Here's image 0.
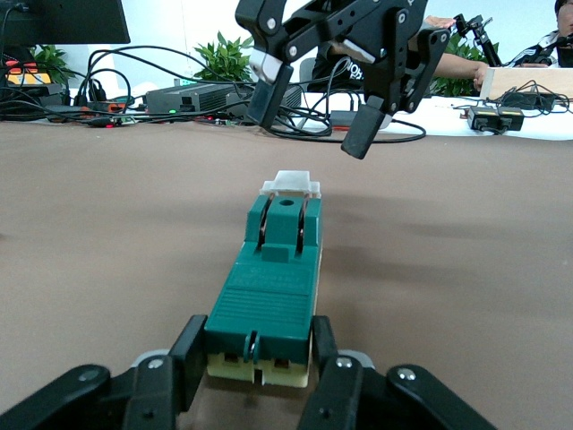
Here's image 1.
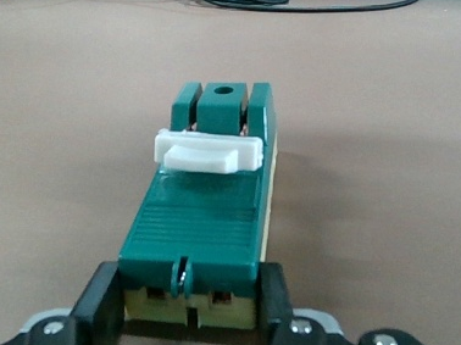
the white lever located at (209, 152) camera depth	6.6 in
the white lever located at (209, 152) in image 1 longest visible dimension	1.5 in
